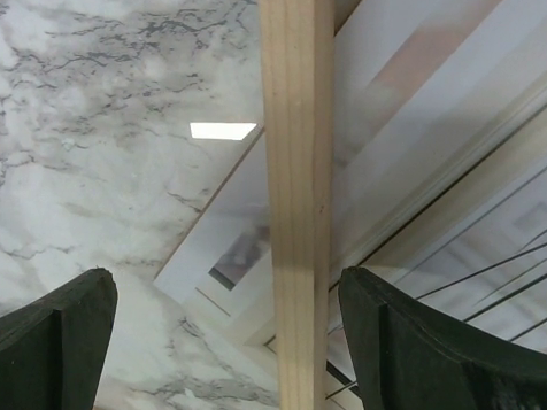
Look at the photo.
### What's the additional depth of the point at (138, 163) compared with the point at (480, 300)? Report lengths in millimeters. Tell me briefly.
Around 26 millimeters, I think.

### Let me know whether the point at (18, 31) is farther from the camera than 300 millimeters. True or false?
False

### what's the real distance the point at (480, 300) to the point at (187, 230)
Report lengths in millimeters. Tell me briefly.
About 113 millimeters apart.

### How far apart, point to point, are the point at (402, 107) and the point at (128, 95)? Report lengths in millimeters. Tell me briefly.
Estimated: 99 millimeters.

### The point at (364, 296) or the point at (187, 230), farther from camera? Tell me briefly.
Probably the point at (187, 230).

